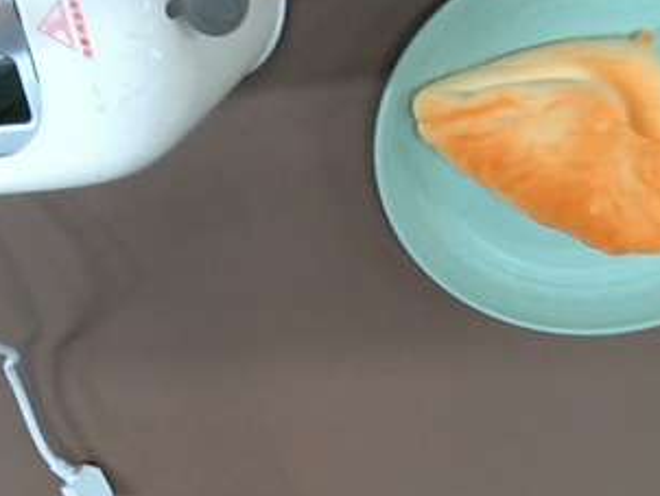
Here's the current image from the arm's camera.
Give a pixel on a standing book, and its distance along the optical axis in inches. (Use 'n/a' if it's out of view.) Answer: n/a
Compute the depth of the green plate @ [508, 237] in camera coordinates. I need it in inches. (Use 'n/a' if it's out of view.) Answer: 18.1 inches
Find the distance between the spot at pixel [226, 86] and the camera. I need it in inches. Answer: 14.3 inches
